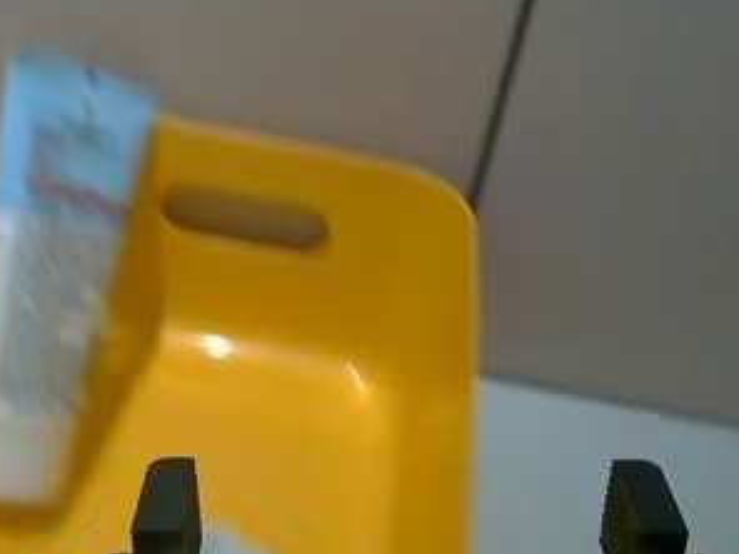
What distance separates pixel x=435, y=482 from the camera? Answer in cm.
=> About 36.4cm from the camera.
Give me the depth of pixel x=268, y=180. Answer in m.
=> Estimated at 0.447m.
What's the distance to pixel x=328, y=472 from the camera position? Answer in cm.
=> 45.1cm.
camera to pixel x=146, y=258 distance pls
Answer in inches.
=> It's about 18.7in away.
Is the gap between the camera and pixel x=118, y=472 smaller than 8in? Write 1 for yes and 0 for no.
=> 0
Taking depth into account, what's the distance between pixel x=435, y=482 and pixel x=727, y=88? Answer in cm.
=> 19.8cm or so.
